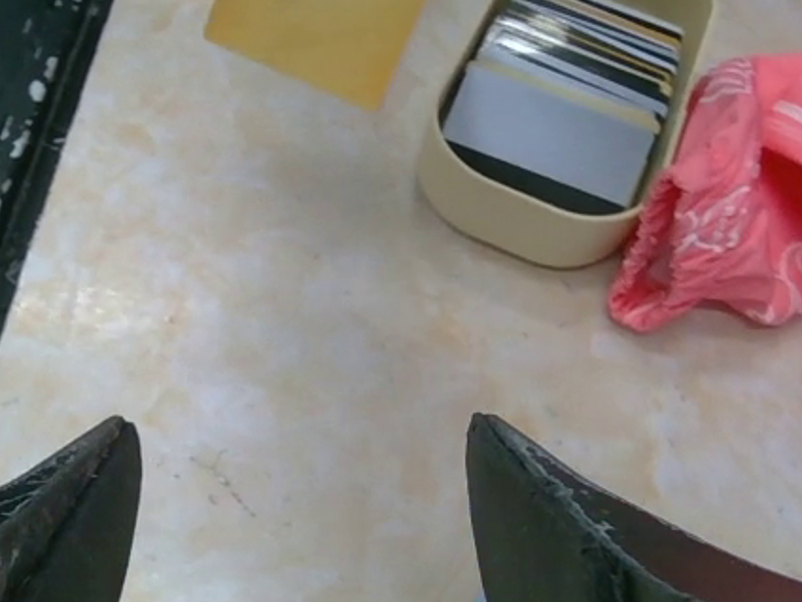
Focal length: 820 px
(1) Which half of the picture (left or right) would you mask so that the card holder at (549,222) disappears?
Solution: Right
(2) If the camera panned left, would the card holder at (549,222)'s distance from the centre of the view grow?
Solution: Yes
